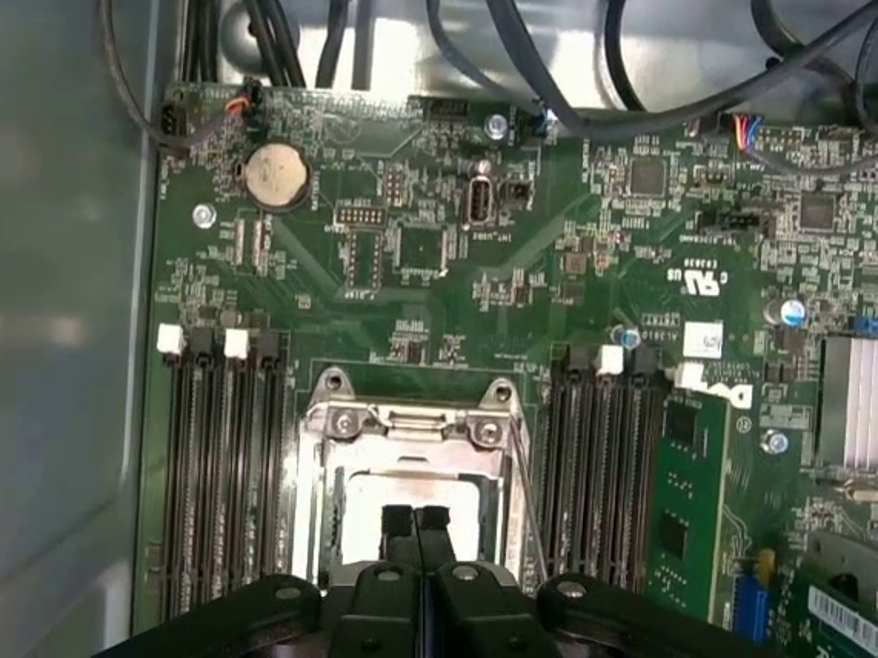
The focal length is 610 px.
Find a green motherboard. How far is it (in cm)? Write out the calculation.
Pixel: (435, 249)
Opposite edges: (148, 357), (823, 382)
Apparent span = sqrt((823 - 148)^2 + (382 - 357)^2) = 675 px
Real span ≈ 22.5 cm
Distance = focal length * real span / apparent span = 610 * 22.5 / 675 = 20.3 cm
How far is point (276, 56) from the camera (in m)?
0.210
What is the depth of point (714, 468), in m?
0.171
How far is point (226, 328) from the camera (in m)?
0.200
